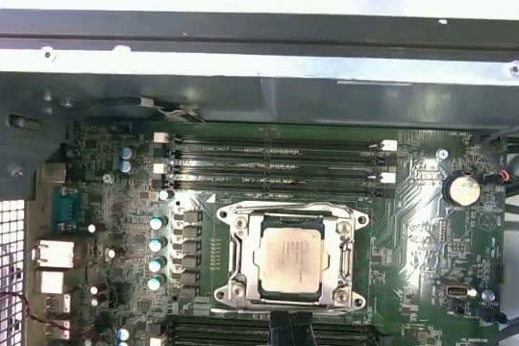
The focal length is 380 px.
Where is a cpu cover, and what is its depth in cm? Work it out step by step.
Position in the image: (343, 284)
Opposite edges: (230, 255), (352, 259)
Size in pixels = √((352 − 230)² + (259 − 255)²) = 122 px
True size ≈ 8.2 cm
Depth = focal length × true size / size in pixels = 380 × 8.2 / 122 = 25.5 cm
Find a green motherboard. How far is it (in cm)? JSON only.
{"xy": [432, 234], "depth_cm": 25.7}
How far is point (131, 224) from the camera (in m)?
0.265
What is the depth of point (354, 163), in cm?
25.6
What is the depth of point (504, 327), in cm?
23.5
